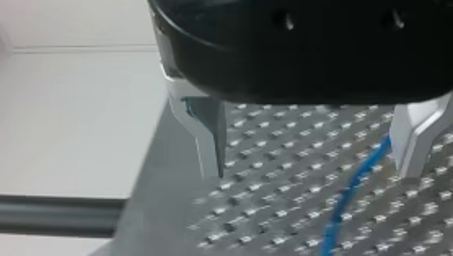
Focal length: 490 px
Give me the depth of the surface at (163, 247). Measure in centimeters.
Around 31 centimeters.
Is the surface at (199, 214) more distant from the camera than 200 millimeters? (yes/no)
Yes
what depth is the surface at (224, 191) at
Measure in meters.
Somewhere near 0.33 meters.
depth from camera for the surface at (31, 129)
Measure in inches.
I'd say 59 inches.
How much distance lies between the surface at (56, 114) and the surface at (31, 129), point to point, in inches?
It comes to 3 inches.
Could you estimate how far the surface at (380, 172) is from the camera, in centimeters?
It's about 32 centimeters away.
